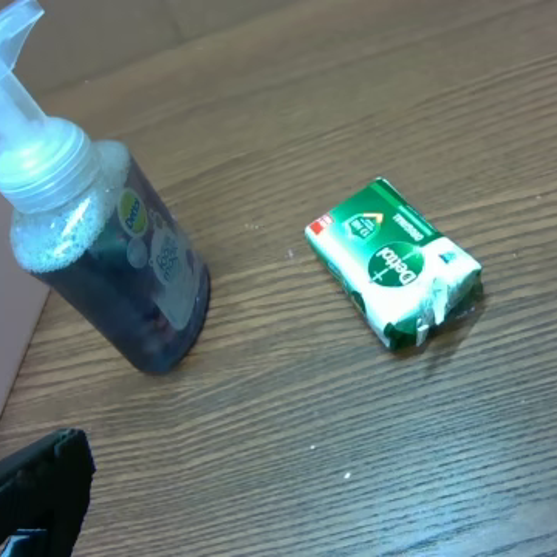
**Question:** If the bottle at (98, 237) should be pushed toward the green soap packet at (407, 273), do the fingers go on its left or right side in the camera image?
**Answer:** left

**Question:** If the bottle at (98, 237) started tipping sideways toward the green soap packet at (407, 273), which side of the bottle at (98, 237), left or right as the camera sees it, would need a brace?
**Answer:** right

